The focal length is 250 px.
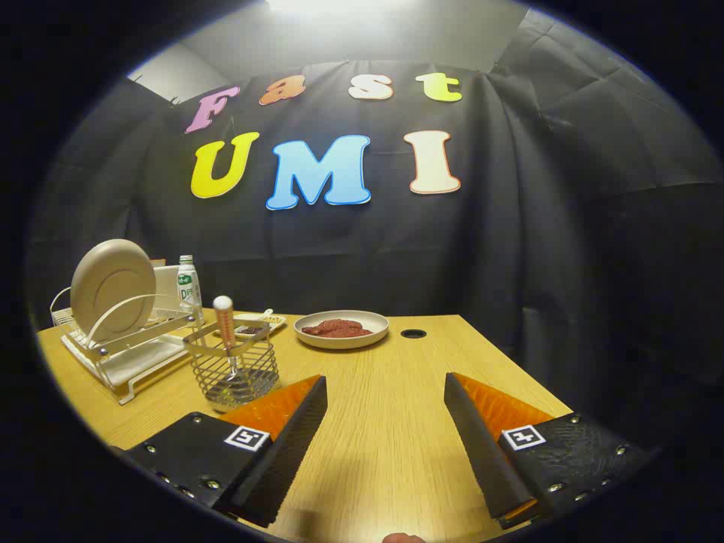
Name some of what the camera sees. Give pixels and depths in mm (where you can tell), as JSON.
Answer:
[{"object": "plate", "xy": [112, 287]}, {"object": "spoon", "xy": [225, 324], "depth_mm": 169}, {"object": "wire basket", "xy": [234, 373]}, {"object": "dish rack", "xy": [128, 351]}, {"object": "bottle", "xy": [188, 283], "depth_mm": 501}, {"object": "small tray", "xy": [262, 323]}]

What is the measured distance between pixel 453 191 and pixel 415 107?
1.466 ft

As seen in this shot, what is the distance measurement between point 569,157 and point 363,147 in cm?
67.9

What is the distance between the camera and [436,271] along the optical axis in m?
0.722

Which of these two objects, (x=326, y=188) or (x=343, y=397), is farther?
(x=326, y=188)

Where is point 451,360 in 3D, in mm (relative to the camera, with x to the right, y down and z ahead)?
(132, 155, 333)

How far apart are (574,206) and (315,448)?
82.3 cm

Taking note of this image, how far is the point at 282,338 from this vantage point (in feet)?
1.501

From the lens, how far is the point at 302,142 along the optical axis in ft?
2.498

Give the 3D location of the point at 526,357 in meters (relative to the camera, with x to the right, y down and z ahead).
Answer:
(0.489, 0.300, 0.584)

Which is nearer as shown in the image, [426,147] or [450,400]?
[450,400]

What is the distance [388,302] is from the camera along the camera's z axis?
735 mm

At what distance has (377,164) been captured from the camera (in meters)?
0.742

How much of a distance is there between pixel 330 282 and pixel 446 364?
49.6cm

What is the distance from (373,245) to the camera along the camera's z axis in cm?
74.0

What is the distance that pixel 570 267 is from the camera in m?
0.505

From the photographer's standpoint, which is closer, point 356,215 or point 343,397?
point 343,397

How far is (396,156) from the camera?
737mm
